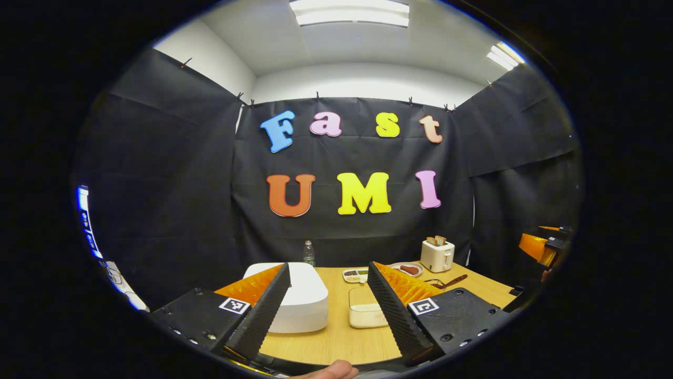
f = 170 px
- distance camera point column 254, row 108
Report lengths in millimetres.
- Somewhere near 1086mm.
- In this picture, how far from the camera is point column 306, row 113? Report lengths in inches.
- Roughly 43.9in from the viewpoint.
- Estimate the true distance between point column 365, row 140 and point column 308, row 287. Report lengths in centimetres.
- Looks like 104.8cm.
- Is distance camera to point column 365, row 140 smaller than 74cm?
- No.
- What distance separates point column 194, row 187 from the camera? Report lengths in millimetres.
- About 685mm from the camera.
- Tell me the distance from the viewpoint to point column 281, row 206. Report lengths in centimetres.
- The camera is 103.1cm from point column 281, row 206.
